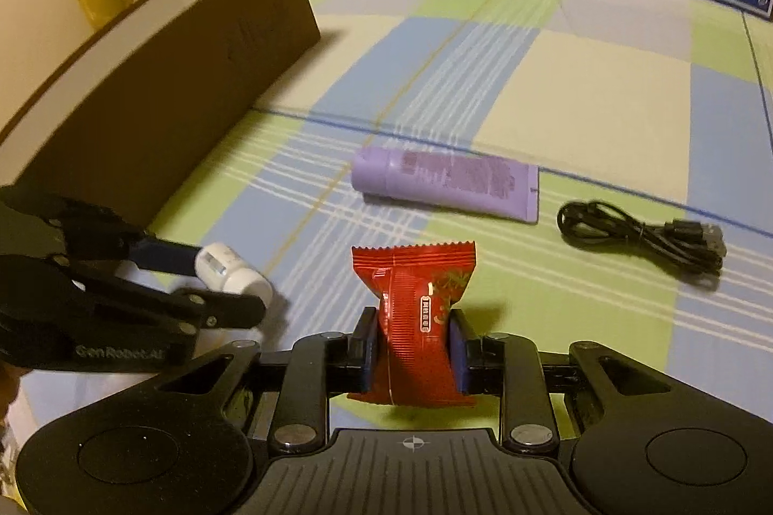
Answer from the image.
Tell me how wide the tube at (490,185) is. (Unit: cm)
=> Maybe 3.1 cm.
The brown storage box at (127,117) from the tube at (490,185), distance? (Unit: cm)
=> About 25.7 cm apart.
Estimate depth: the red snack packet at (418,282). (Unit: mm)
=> Maybe 133 mm.
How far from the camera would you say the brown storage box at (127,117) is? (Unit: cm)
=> Depth: 23.2 cm.
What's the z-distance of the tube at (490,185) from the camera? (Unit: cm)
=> 22.5 cm or so.
